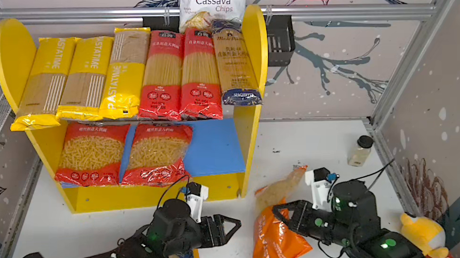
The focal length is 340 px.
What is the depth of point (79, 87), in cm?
71.2
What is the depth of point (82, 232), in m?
0.944
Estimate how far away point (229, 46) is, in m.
0.780
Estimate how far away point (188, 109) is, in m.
0.659
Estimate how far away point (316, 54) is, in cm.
108.9
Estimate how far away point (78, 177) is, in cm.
87.5
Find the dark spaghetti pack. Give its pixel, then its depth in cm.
(240, 86), 69.8 cm
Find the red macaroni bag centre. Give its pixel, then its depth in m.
(91, 154), 0.911 m
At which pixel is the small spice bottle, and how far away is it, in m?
(358, 157), 1.058 m
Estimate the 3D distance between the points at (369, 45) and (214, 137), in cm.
56.2
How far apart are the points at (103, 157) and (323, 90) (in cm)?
77.7
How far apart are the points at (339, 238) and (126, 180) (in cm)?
50.8
